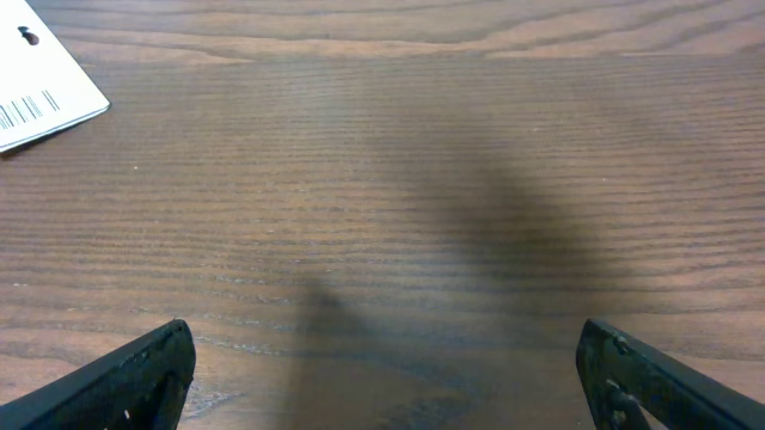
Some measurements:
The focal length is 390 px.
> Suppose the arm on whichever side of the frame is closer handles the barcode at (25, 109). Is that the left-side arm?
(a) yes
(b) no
a
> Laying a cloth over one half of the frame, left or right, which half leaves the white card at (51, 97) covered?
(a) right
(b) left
b
